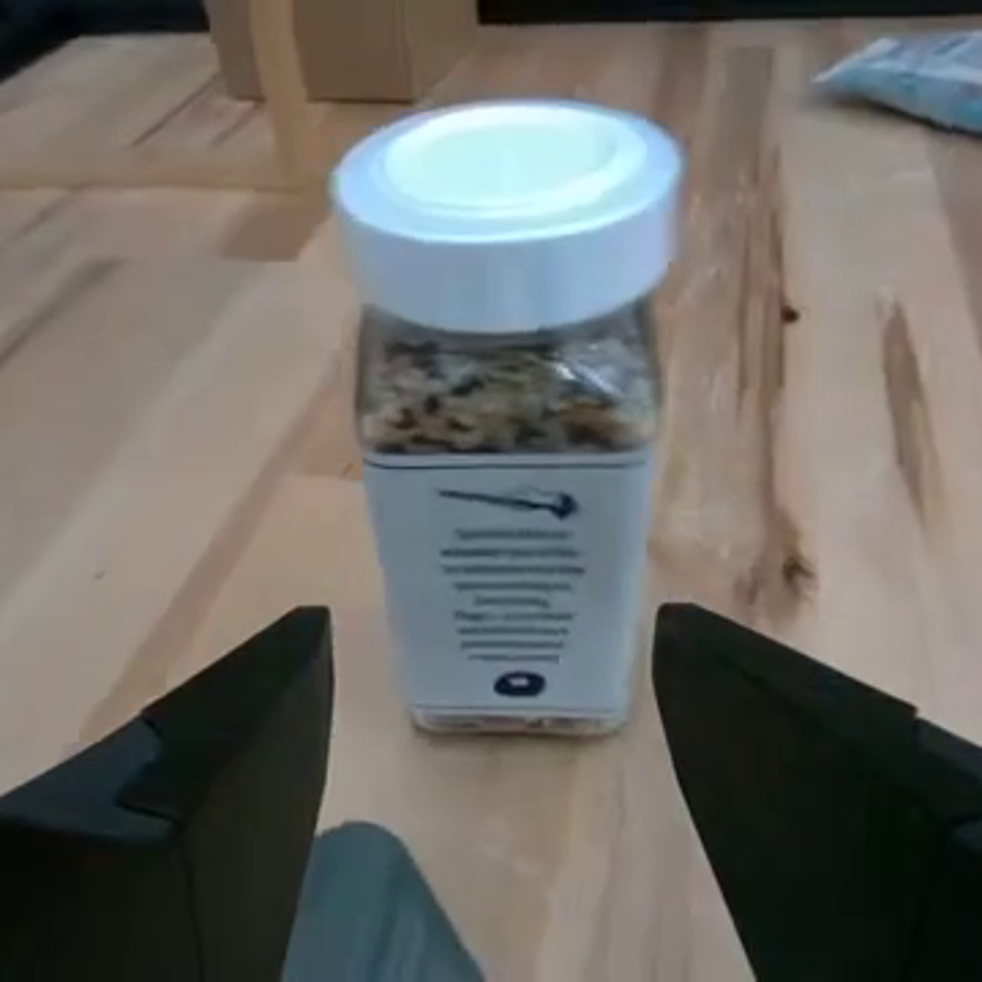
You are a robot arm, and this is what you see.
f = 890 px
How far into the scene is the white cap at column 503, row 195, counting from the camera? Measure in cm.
roughly 11.1 centimetres
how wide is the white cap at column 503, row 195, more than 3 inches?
no
